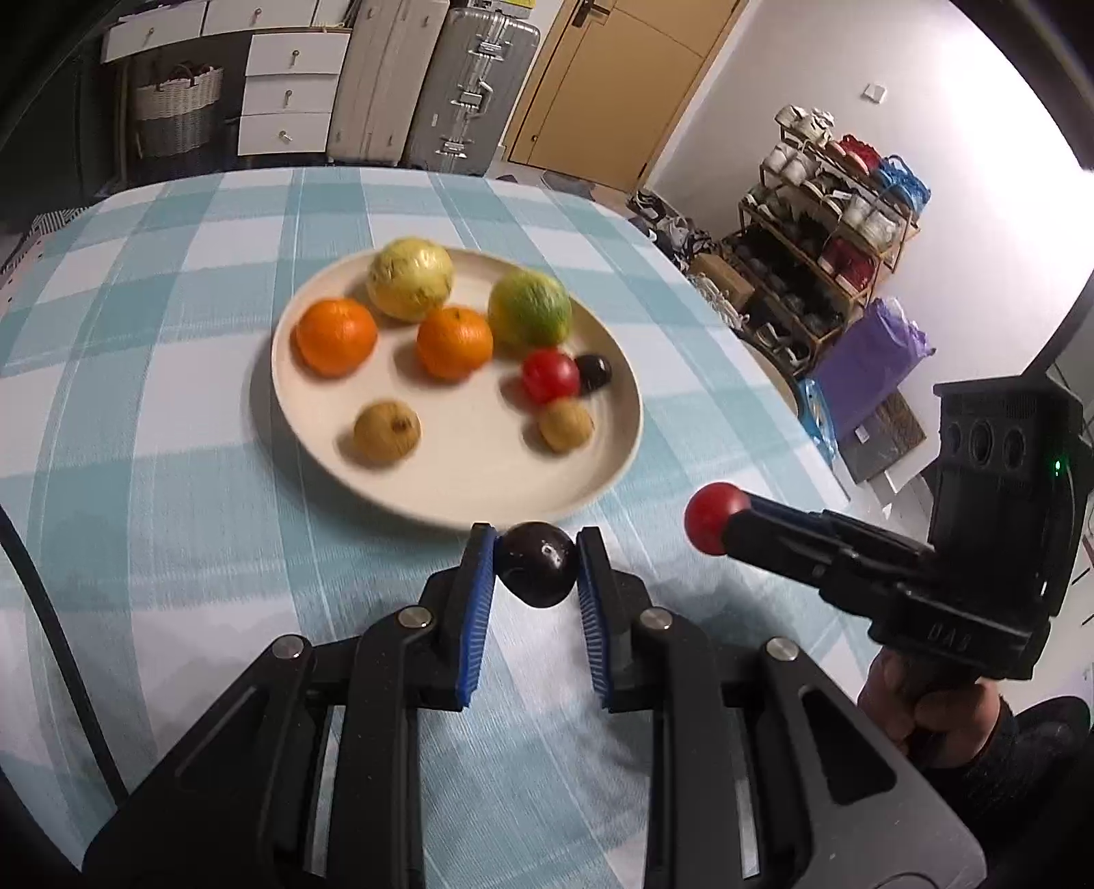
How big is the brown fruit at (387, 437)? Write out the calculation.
Actual size ≈ 2.5 cm
Edge pixels: (379, 402), (393, 461)
Size in the image = √((393 - 379)² + (461 - 402)²) = 61 px
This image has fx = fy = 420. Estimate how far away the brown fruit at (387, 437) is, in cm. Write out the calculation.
Depth = focal length × actual size / size in the image = 420 × 2.5 / 61 = 17.2 cm
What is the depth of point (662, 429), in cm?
27.0
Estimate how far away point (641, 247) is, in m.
0.466
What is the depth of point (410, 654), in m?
0.071
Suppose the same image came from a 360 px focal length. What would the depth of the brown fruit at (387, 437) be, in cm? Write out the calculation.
Depth = focal length × actual size / size in the image = 360 × 2.5 / 61 = 14.8 cm
